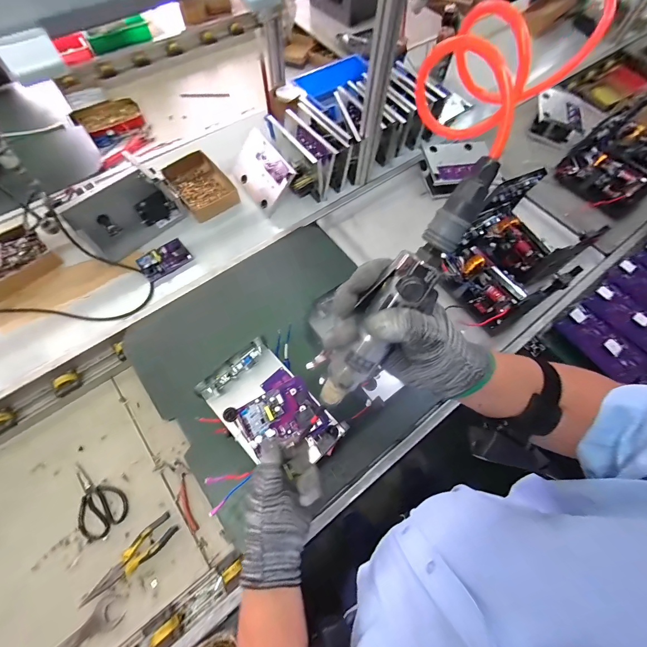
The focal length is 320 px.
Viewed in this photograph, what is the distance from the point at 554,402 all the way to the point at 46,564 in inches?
37.47

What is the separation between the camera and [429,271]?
261 millimetres

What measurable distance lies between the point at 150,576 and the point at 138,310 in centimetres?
57.9

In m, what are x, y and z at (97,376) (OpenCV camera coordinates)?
(-0.554, 0.129, 0.786)

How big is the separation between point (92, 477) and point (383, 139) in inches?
46.16

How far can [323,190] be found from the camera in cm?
93.5

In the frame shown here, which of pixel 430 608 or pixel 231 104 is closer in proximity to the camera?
pixel 430 608

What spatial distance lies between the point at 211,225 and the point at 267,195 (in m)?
0.19

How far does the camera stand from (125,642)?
58.9 cm

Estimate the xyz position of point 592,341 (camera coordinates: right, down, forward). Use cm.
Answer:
(65.8, 4.4, 78.5)

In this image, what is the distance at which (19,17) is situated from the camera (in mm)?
398

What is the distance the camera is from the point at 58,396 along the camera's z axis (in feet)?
2.43

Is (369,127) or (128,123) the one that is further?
(128,123)

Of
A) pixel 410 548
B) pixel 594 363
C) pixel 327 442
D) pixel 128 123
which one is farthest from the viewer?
pixel 128 123

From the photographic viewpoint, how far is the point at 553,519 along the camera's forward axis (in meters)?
0.28

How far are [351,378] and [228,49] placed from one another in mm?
1728

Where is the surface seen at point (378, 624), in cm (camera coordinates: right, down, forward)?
(5.3, 28.8, 30.7)

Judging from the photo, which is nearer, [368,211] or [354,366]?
[354,366]

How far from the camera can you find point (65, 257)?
2.782 ft

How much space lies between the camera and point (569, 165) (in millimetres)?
1009

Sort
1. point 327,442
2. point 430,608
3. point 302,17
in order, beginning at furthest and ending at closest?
point 302,17 > point 327,442 > point 430,608

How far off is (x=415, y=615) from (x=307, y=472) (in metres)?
0.18

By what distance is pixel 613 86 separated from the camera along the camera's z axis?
4.166 ft
